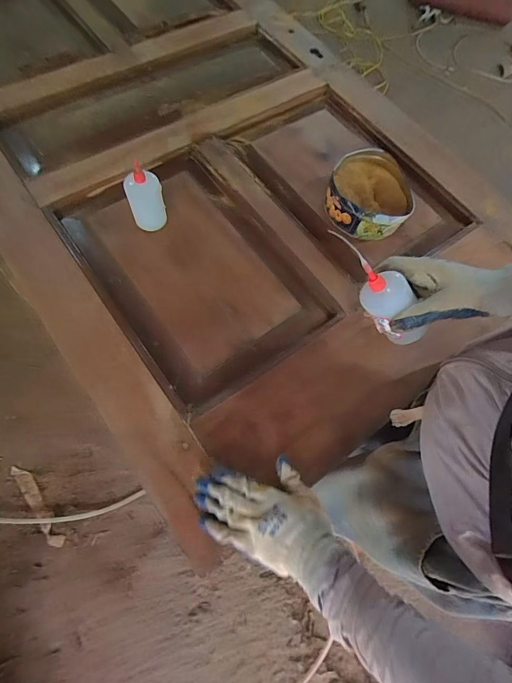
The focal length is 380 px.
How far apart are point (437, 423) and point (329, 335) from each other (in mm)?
229

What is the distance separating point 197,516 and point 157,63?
86.5cm

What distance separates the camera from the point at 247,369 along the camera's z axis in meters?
0.56

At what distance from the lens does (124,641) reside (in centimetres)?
99.9

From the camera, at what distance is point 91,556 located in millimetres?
1077

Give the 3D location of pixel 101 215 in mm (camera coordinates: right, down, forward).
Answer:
(-270, -220, 659)

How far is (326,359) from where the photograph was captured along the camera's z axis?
1.880 ft

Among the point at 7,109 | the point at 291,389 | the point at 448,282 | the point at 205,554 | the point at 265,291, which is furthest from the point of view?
the point at 7,109

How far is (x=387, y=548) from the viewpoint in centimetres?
47.3

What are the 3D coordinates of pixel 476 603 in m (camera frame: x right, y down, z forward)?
(0.229, 0.272, 0.387)

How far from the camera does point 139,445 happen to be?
504 millimetres

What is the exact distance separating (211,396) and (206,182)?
1.346 feet

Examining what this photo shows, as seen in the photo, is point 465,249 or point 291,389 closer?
point 291,389

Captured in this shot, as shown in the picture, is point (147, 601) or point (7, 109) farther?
point (147, 601)

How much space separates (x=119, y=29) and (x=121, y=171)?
0.46 m

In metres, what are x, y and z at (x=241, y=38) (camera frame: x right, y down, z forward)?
(-0.032, -0.678, 0.847)

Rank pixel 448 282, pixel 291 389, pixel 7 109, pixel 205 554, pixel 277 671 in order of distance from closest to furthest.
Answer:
1. pixel 448 282
2. pixel 205 554
3. pixel 291 389
4. pixel 7 109
5. pixel 277 671

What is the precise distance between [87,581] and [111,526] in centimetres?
14.6

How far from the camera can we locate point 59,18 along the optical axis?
879 millimetres

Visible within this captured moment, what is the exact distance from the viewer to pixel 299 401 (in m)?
0.54

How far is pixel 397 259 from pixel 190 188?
1.388ft

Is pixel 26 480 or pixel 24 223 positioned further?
pixel 26 480

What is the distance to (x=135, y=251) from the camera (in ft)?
2.08
